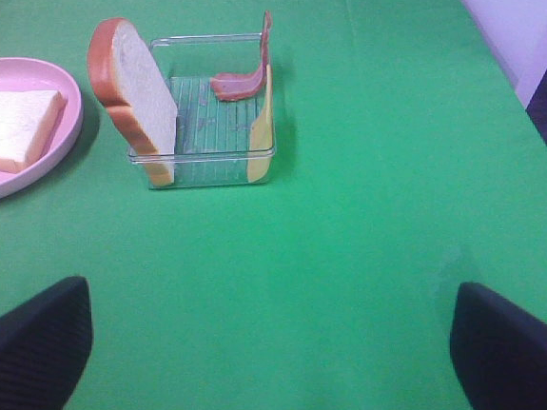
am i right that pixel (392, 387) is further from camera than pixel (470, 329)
Yes.
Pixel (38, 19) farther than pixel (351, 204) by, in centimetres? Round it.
21 cm.
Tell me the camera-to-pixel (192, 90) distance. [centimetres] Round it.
55 cm.
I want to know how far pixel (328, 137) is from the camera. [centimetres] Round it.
50 cm.
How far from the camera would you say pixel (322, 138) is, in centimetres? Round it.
49 cm.
